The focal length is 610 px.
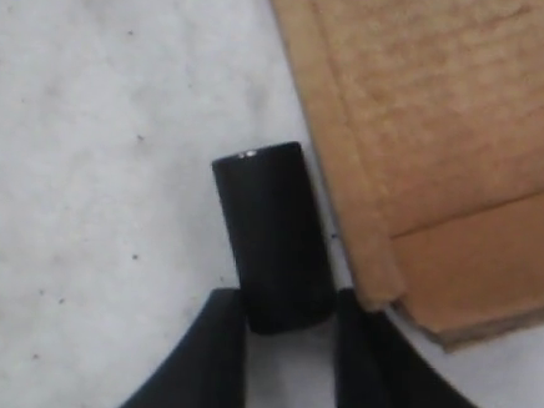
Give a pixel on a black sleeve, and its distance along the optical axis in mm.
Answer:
[272,227], 113 mm

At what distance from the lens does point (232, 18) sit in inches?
4.76

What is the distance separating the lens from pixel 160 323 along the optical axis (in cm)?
12.6

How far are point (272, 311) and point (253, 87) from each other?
0.04 metres

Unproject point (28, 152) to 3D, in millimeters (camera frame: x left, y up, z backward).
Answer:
(47, 10, -121)

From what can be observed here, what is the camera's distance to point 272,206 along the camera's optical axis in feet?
0.37

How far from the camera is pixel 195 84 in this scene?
0.399ft

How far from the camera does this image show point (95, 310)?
125 millimetres

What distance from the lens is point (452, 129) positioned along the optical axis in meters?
0.12

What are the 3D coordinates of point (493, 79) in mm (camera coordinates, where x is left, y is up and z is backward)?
(-45, 25, -123)

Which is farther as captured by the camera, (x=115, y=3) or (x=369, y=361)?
(x=115, y=3)

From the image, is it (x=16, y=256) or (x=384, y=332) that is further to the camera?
(x=16, y=256)

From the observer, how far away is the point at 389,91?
12.2 cm

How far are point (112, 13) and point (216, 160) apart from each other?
0.119 feet

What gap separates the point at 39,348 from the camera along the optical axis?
12.5 cm

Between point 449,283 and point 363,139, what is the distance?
3.7cm

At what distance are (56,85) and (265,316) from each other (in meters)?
0.06
